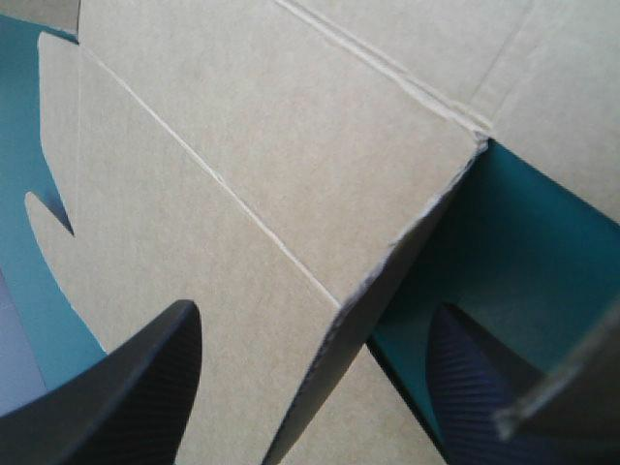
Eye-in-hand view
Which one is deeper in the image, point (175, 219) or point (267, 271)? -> point (175, 219)
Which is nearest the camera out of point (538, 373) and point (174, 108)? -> point (538, 373)
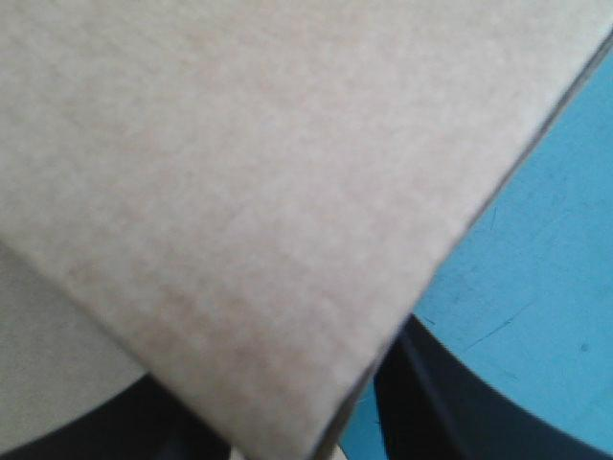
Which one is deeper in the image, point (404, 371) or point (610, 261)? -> point (610, 261)
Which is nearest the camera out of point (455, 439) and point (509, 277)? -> point (455, 439)
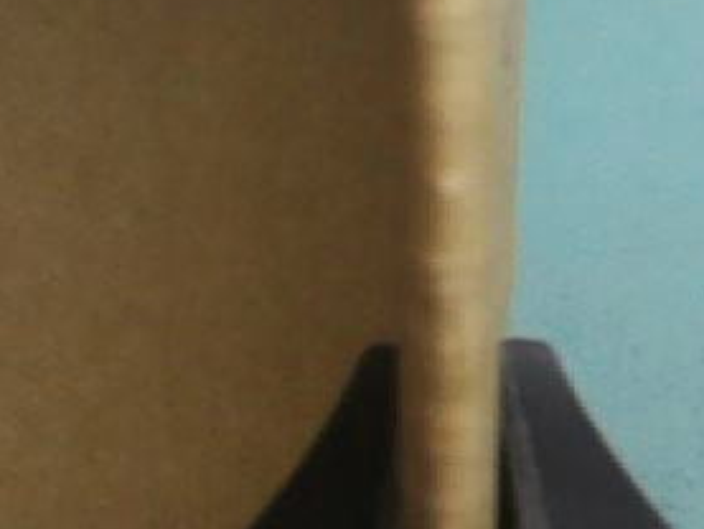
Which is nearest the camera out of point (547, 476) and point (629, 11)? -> point (547, 476)
